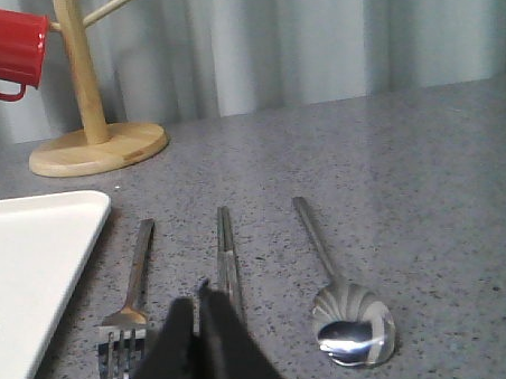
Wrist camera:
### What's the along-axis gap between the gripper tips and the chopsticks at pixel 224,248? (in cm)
About 22.2 centimetres along the axis.

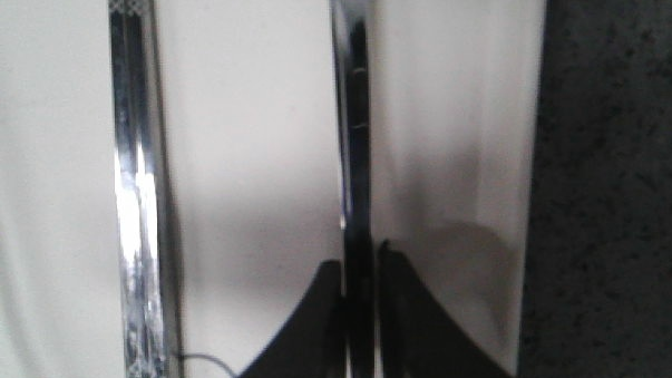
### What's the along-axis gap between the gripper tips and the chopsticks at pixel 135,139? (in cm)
About 2.3 centimetres along the axis.

